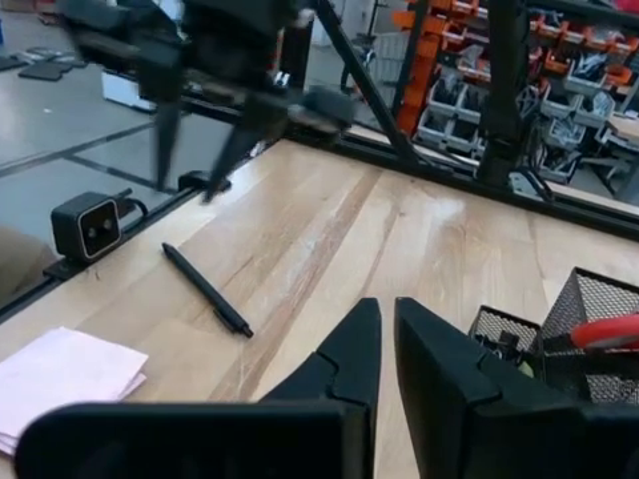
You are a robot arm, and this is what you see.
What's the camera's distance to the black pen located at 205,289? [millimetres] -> 374 millimetres.
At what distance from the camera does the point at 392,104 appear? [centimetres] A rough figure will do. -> 248 centimetres.
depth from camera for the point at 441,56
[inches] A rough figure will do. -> 88 inches.
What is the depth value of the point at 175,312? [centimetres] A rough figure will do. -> 35 centimetres.
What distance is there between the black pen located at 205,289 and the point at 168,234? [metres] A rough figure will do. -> 0.10 metres.
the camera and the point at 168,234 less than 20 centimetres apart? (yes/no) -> No.
